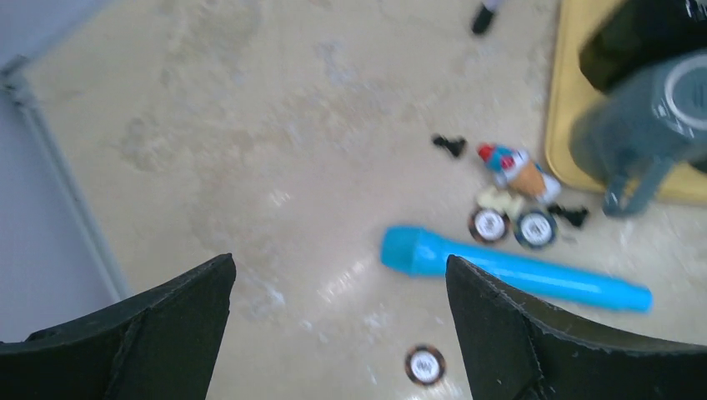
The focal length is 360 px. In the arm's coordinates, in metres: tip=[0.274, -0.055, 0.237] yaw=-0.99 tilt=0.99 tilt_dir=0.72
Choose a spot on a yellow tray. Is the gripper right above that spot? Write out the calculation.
Yellow tray: at (568, 92)
Spot straight below the gripper: (390, 256)
Gap right in the image ~ 0.174 m
Gap up in the image ~ 0.162 m
Image right, in the arm's axes = (cos(yaw), sin(yaw)) = (cos(-0.99), sin(-0.99)) = (0.549, -0.836)
Image up, in the arm's axes = (-sin(yaw), cos(yaw)) = (0.836, 0.549)
Move = gap right * image right + gap up * image up = 0.174 * (0.549, -0.836) + 0.162 * (0.836, 0.549) = (0.231, -0.057) m
Goal = tip + move = (0.274, -0.055) + (0.231, -0.057) = (0.505, -0.112) m
Distance to move = sqrt(0.231**2 + (-0.057)**2) = 0.238 m
Lined up (within 0.02 m)? 0.238 >= 0.02, so no
